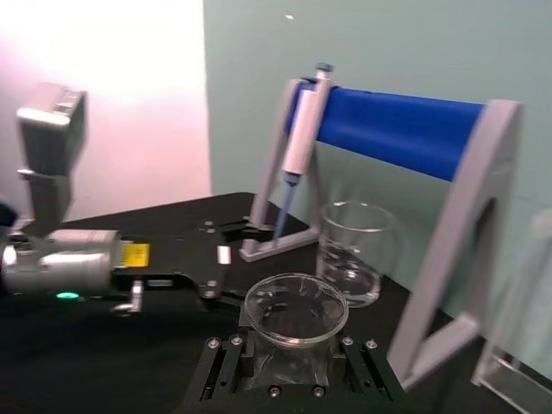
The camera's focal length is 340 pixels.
**Question:** Judging by the image, how wide do you think the yellow sticker is?
[A] 0.8 inches
[B] 0.4 inches
[C] 1.5 inches
[D] 2.8 inches
**Answer:** A

**Question:** Quick one: depth of the yellow sticker?
[A] 5.2 inches
[B] 1.1 inches
[C] 2.4 inches
[D] 11.4 inches
**Answer:** D

